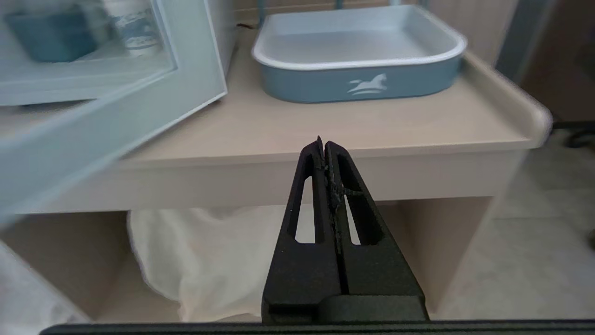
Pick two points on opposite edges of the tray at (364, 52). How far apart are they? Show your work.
True size ≈ 31.3 cm
Edges: (256, 60), (466, 46)
Apparent size = √((466 - 256)² + (60 - 46)²) = 210 px
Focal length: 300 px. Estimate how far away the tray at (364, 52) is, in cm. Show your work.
Depth = focal length × true size / apparent size = 300 × 31.3 / 210 = 44.7 cm
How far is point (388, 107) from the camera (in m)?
0.44
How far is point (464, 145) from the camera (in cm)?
36.1
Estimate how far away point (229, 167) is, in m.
0.38
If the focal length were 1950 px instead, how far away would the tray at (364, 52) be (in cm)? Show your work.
Depth = focal length × true size / apparent size = 1950 × 31.3 / 210 = 290.6 cm
